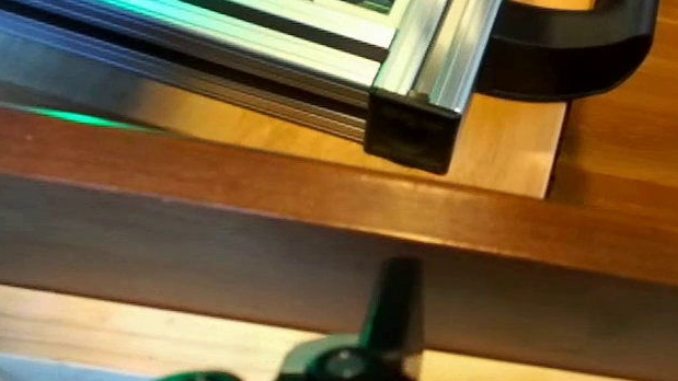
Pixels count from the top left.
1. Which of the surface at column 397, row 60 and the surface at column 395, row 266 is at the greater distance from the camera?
The surface at column 397, row 60 is the more distant one.
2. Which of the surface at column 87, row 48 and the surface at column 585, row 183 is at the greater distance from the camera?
The surface at column 585, row 183 is the more distant one.
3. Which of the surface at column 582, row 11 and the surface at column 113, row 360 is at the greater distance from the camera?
The surface at column 582, row 11 is the more distant one.
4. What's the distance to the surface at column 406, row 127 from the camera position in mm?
Close to 338mm.
